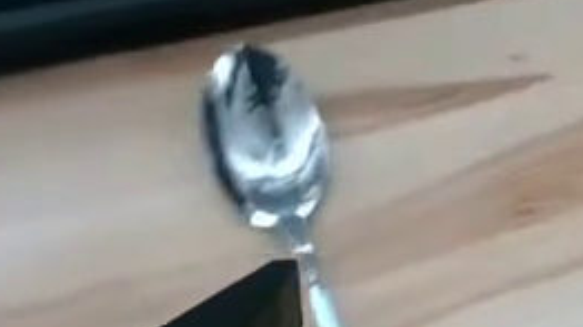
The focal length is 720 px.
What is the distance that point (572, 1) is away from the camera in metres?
0.25

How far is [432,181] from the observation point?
0.21 metres

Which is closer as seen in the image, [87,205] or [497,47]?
[87,205]

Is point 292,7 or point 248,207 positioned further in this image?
point 292,7

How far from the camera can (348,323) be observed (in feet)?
0.63

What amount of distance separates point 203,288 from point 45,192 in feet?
0.18

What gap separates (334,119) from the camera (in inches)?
8.94

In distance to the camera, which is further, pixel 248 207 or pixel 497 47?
pixel 497 47

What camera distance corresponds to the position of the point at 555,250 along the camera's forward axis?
7.96 inches

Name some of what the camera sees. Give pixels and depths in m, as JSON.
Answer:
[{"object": "spoon", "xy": [288, 210], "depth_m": 0.205}]

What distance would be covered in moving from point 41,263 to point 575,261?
0.15 meters

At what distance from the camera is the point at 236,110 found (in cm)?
21.0

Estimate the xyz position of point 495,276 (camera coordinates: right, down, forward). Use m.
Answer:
(0.058, 0.032, 0.199)

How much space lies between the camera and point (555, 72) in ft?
0.77

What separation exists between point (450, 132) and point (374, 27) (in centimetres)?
4.8

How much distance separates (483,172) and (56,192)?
0.406ft

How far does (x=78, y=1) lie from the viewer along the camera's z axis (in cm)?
23.3

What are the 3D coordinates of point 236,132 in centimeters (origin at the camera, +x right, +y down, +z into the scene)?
(-1.4, -0.9, 20.8)
